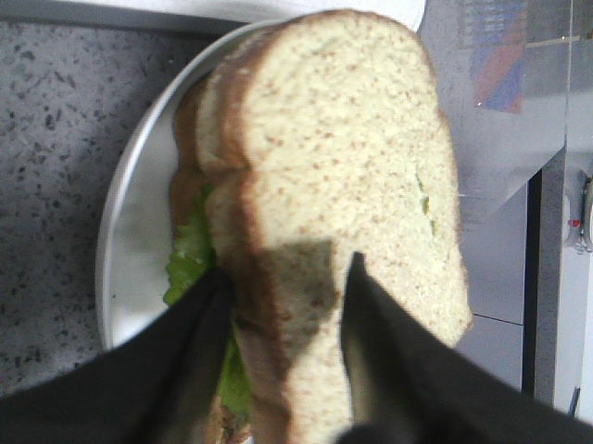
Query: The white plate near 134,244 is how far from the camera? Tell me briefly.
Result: Depth: 0.143 m.
